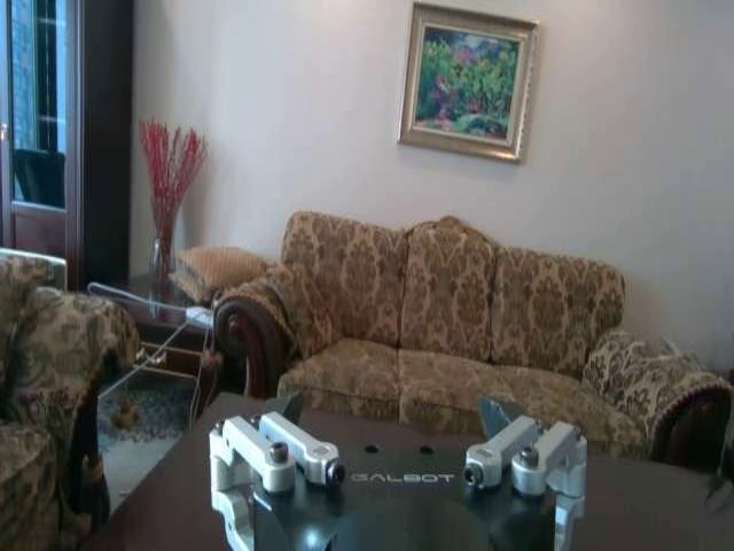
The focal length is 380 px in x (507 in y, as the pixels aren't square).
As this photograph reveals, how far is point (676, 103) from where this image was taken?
2.353 metres

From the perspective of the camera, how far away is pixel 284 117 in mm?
2466

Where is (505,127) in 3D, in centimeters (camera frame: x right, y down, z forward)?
(87.6, -75.2, 244.2)

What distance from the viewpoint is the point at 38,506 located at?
101.2cm

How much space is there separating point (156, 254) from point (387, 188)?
1.498 metres

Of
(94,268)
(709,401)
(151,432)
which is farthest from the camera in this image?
(94,268)

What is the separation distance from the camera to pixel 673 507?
3.298 feet

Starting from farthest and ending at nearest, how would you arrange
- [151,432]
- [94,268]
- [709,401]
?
[94,268]
[151,432]
[709,401]

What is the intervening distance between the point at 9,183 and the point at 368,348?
2.182 m

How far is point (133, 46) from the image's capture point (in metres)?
2.451

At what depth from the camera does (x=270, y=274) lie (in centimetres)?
183.2

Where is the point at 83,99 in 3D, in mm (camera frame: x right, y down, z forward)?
(-1619, -765, 2082)

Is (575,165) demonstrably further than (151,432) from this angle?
Yes

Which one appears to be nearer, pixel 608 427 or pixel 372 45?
pixel 608 427

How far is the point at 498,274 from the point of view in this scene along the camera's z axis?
2.228 metres

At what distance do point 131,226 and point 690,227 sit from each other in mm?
3735

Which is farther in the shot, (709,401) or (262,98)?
(262,98)

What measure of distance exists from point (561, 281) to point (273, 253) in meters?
1.815

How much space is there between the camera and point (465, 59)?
2381 mm

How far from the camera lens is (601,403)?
1.782 metres

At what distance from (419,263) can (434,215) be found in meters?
0.381

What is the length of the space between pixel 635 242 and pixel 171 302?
9.428 feet

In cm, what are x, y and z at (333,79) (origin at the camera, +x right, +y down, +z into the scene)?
(-25.1, -98.4, 243.4)
